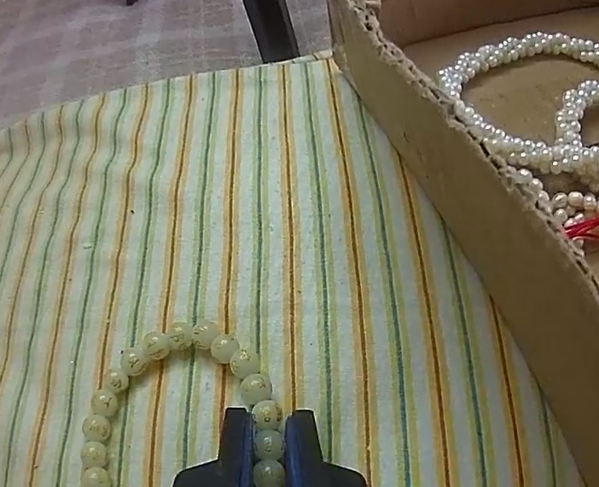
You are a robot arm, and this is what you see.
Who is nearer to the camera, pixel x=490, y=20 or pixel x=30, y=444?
pixel x=30, y=444
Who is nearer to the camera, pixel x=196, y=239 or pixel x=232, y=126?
pixel x=196, y=239
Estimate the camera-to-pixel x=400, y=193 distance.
16.2 cm
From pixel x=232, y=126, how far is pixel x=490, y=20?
12.0 cm
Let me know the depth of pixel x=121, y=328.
14.8 cm
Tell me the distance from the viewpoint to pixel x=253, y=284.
15.1 cm
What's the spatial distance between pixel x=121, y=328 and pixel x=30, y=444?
4.5 cm
